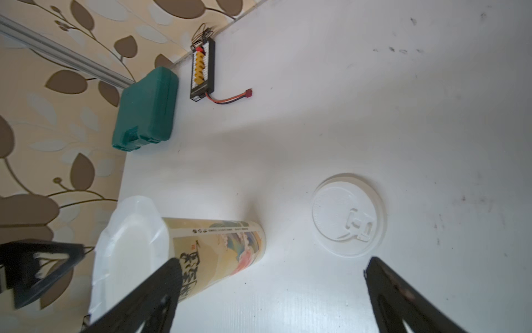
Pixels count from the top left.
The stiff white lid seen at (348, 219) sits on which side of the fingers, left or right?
right
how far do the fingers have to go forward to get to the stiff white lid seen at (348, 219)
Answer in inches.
4.6
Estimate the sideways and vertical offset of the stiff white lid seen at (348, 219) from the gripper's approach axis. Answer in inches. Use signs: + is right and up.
3.8, -2.9
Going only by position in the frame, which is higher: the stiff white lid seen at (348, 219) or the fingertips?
the stiff white lid seen at (348, 219)
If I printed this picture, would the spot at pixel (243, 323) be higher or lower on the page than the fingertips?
lower
